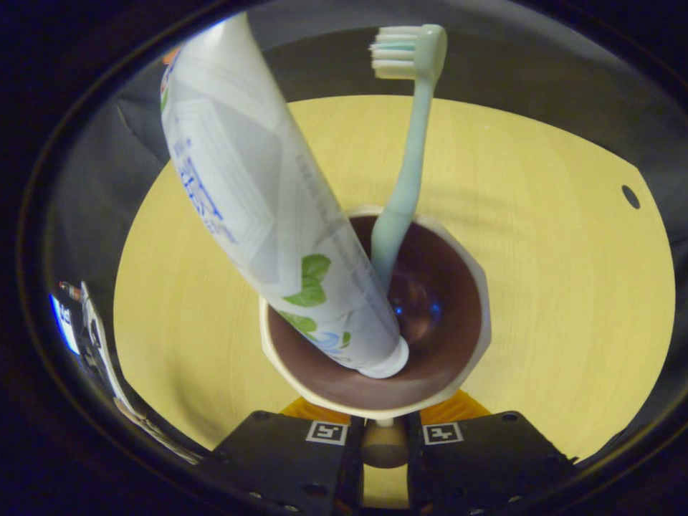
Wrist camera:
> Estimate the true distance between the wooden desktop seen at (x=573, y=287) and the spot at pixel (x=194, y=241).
0.45m
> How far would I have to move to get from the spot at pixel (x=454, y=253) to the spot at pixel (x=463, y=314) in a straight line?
0.03m
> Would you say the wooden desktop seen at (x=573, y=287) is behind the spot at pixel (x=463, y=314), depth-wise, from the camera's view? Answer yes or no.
yes
